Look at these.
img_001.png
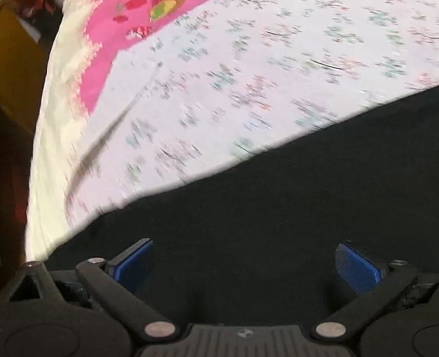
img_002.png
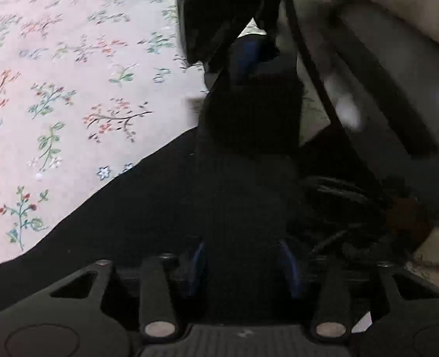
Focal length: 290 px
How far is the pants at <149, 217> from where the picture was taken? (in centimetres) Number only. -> 16.1
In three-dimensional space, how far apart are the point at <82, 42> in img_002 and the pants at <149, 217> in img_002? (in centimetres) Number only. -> 22.9
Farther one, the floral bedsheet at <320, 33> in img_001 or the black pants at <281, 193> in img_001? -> floral bedsheet
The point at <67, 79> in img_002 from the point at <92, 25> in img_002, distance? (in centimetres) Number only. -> 10.1
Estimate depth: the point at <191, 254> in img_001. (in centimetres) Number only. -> 22.9
